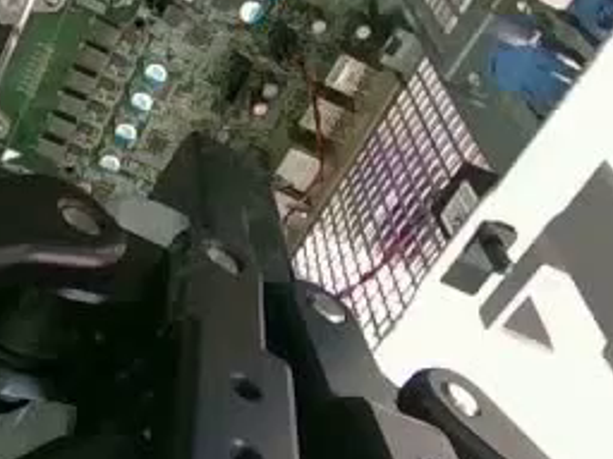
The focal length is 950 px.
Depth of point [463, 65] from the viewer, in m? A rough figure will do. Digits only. 0.24
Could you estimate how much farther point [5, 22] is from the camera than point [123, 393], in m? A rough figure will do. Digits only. 0.22
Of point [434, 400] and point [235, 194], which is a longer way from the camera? point [235, 194]
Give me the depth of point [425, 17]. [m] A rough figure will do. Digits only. 0.27
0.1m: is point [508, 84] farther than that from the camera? yes
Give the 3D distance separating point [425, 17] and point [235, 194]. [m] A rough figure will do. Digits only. 0.14
